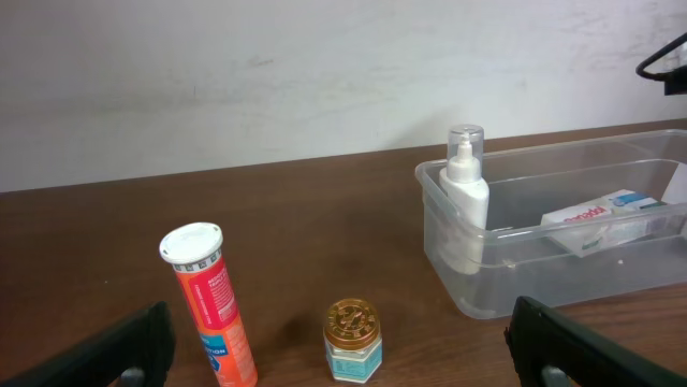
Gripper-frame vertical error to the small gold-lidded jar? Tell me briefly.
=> 11.4 cm down.
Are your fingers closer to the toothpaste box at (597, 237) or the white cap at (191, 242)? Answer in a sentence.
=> It would be the white cap.
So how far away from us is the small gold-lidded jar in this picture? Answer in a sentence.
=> That's 24.4 cm.
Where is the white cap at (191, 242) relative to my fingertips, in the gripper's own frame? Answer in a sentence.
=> Move the gripper 8.6 cm to the left, 3.8 cm down and 9.4 cm forward.
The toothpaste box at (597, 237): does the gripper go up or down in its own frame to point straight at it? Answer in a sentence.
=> It's down in the gripper's frame.
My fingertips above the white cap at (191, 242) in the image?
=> No.
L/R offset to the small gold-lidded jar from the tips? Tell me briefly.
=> Around 0.6 cm to the right.
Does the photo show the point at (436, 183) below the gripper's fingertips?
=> No.
